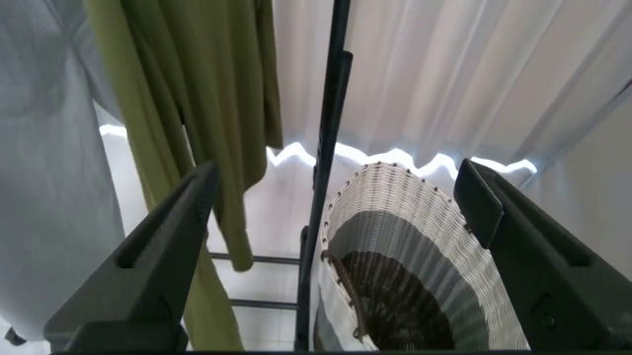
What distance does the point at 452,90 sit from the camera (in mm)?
1174

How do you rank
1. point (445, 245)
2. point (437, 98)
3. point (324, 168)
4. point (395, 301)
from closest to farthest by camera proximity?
point (324, 168), point (445, 245), point (395, 301), point (437, 98)

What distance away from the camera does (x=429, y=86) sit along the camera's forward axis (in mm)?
1171

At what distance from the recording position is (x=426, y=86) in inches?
46.12

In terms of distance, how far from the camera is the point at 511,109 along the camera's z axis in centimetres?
121.9

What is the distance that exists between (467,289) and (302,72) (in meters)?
0.871

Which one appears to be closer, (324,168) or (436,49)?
(324,168)

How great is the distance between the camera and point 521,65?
3.560 feet

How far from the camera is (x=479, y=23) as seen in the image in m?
0.993

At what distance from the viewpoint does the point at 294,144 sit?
142.6cm

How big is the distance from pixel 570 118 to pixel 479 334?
1.013 metres

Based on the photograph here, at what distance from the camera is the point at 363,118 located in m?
1.302

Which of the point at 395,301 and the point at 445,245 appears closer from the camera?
the point at 445,245

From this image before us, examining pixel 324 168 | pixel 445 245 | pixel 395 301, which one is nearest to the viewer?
pixel 324 168

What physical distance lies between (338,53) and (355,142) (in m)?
0.954

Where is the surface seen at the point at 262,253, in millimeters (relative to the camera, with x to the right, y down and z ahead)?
(-170, 252, 1045)

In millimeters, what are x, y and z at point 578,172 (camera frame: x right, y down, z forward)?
(950, -18, 1132)

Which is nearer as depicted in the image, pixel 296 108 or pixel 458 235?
pixel 458 235

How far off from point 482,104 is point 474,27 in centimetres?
31.5

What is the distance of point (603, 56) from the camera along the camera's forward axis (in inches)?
41.08

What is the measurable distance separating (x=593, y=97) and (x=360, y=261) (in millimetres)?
1065

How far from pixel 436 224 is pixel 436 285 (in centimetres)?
19.1

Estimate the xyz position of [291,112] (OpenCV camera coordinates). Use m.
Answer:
(-0.091, -0.263, 1.304)
